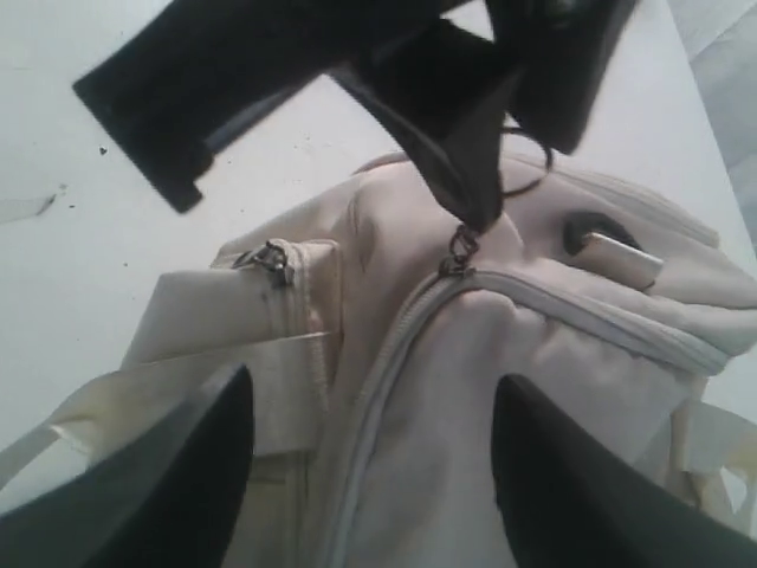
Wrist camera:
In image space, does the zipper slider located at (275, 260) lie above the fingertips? yes
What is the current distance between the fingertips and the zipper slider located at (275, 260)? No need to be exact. 4 in
